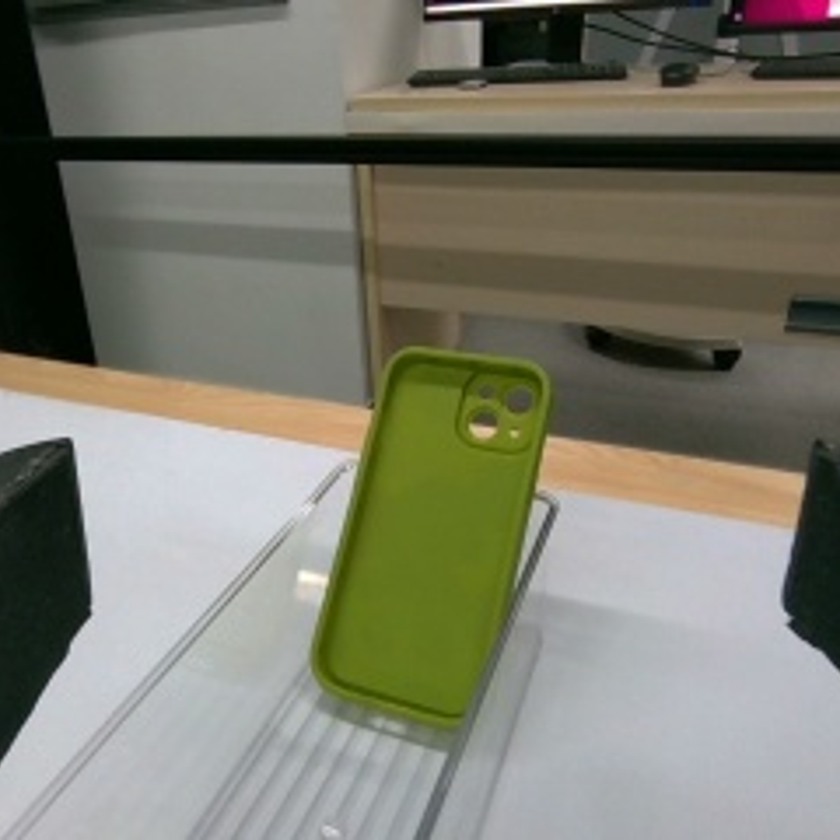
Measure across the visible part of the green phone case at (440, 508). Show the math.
Real span ≈ 15.0 cm
Edge pixels: (388, 708), (480, 360)
Apparent span = √((480 − 388)² + (708 − 360)²) = 360 px
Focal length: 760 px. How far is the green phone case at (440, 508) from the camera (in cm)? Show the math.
Distance = focal length × real span / apparent span = 760 × 15.0 / 360 = 31.7 cm
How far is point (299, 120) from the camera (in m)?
1.47
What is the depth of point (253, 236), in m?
1.64
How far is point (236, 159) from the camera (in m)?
1.25
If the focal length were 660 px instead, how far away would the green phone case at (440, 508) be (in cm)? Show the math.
Distance = focal length × real span / apparent span = 660 × 15.0 / 360 = 27.5 cm
